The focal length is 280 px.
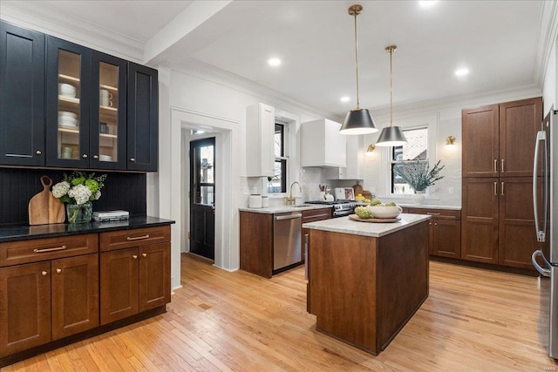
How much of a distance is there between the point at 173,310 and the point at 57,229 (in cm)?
132

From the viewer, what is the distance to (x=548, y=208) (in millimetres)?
2227

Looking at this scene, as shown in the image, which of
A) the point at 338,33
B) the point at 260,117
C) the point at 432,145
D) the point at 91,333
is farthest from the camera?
the point at 432,145

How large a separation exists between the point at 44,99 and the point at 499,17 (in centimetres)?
415

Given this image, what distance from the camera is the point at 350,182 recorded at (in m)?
6.54

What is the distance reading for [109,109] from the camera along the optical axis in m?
2.74

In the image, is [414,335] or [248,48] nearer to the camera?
[414,335]

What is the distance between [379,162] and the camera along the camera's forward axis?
6.09m

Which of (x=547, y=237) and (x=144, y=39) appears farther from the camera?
(x=144, y=39)

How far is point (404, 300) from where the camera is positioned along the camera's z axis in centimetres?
262

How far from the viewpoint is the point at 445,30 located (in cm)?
291

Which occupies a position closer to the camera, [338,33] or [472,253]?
[338,33]

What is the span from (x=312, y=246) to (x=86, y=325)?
1.96 metres

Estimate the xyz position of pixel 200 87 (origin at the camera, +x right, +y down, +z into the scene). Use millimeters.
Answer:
(-1050, -1326, 3822)

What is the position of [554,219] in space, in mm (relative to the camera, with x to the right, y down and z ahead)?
(2040, 251, 2100)

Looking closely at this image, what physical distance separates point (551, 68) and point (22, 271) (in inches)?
206

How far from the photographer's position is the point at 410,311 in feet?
9.14

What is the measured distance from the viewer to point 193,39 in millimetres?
2713

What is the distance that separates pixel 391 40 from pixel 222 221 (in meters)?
3.20

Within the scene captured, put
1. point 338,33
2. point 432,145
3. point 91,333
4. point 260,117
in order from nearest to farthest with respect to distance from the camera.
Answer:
point 91,333 < point 338,33 < point 260,117 < point 432,145

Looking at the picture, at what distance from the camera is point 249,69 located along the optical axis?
155 inches

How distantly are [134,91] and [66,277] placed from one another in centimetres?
182

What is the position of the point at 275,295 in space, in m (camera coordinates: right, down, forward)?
(-0.05, 1.29, 3.34)
